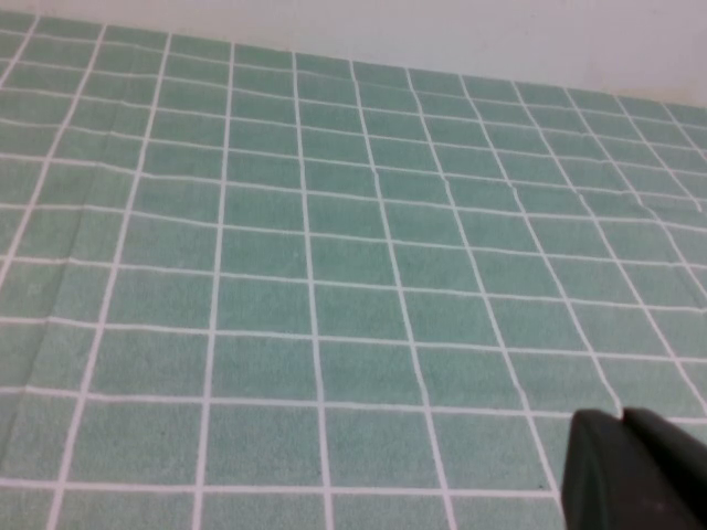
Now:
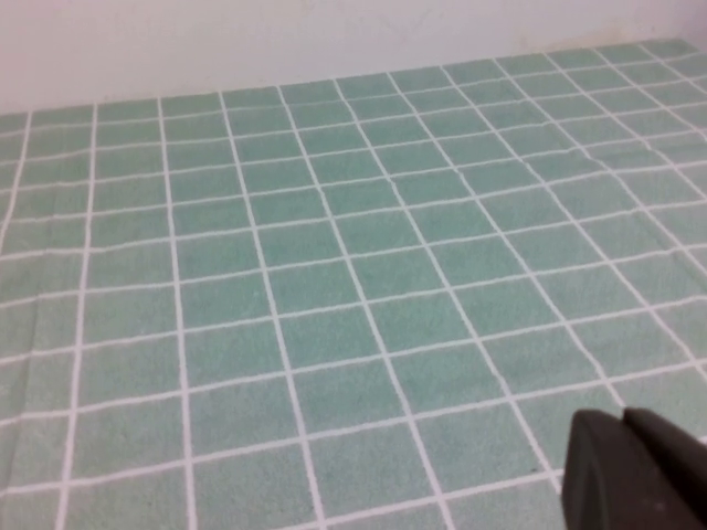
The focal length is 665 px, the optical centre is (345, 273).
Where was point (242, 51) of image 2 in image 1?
[324, 18]
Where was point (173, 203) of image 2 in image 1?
[230, 149]
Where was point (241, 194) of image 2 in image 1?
[297, 156]
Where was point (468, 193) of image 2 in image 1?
[518, 209]
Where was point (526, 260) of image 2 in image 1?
[564, 285]
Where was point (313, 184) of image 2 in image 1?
[368, 164]
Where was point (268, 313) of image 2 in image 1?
[305, 276]
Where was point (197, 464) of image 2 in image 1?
[214, 404]
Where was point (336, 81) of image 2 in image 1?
[408, 70]
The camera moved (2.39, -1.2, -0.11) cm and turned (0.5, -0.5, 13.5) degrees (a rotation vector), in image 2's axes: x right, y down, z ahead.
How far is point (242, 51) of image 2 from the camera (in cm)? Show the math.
In image 1: (324, 18)
Lens distortion: small
Without the rotation = (324, 18) rotated by (-0.5, 0.5, -13.5) degrees = (272, 36)
Parallax in x = 272 - 242 = 30 px
Pixels from centre = 272 - 345 = -73 px
Depth = (focal length · move right - pixels from centre · move ahead) / parallax = (665 · 2.39 - (-73) · (-0.11)) / 30 = (1589.35 - 8.03) / 30 = 1581.32 / 30 = 52.7 cm
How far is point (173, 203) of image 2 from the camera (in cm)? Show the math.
In image 1: (230, 149)
Lens distortion: small
Without the rotation = (230, 149) rotated by (-0.5, 0.5, -13.5) degrees = (211, 185)
Parallax in x = 211 - 173 = 38 px
Pixels from centre = 211 - 345 = -134 px
Depth = (focal length · move right - pixels from centre · move ahead) / parallax = (665 · 2.39 - (-134) · (-0.11)) / 38 = (1589.35 - 14.74) / 38 = 1574.61 / 38 = 41.4 cm
